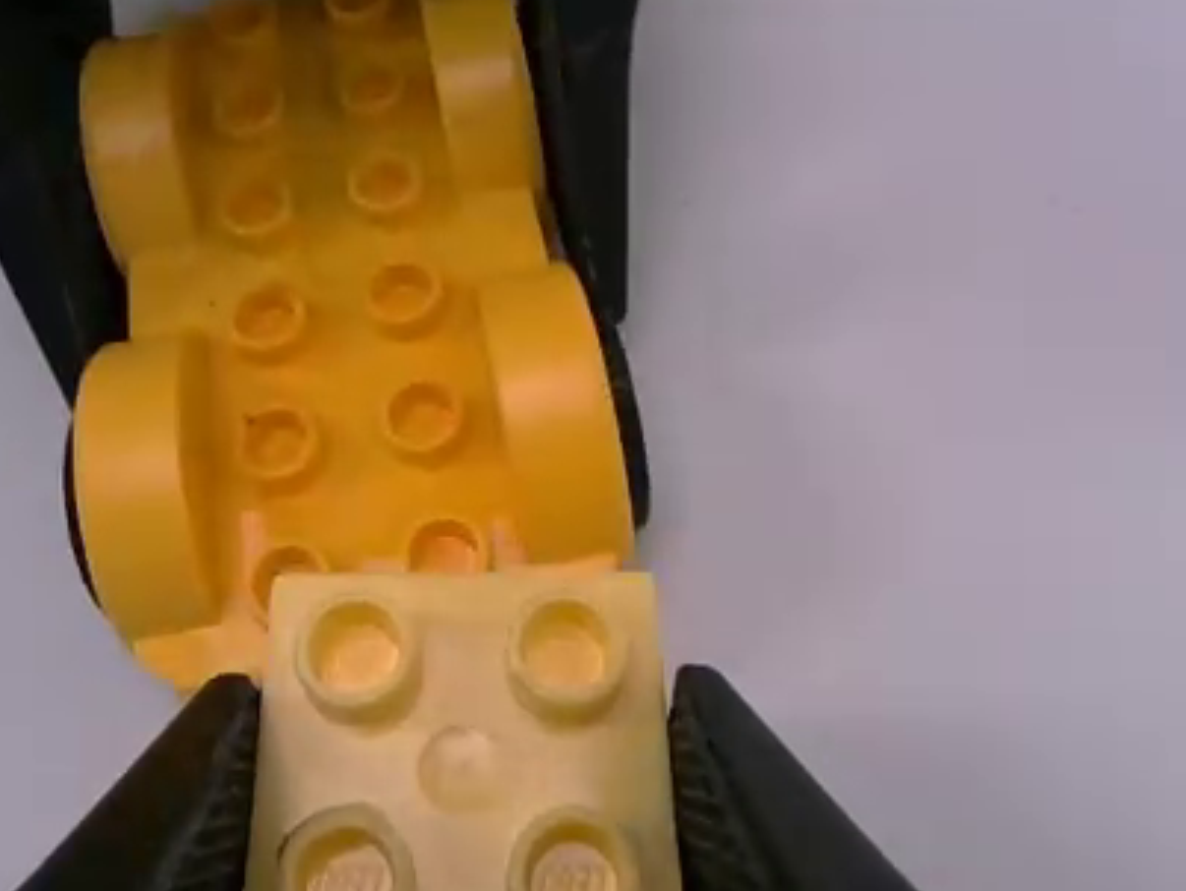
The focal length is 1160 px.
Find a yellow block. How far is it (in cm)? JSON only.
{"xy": [355, 382], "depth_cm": 13.1}
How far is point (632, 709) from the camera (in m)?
0.092
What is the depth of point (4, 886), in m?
0.129
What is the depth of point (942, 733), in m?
0.126
